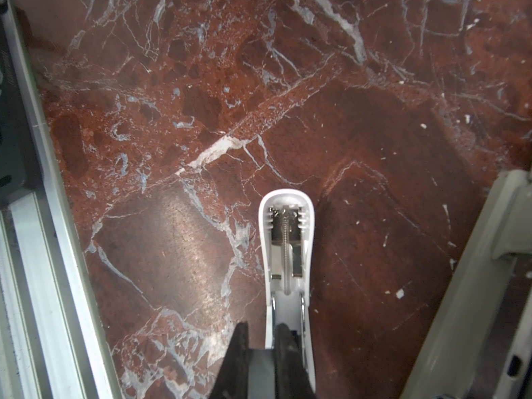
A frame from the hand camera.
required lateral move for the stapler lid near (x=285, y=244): Right
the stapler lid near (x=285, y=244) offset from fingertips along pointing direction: 0.04m
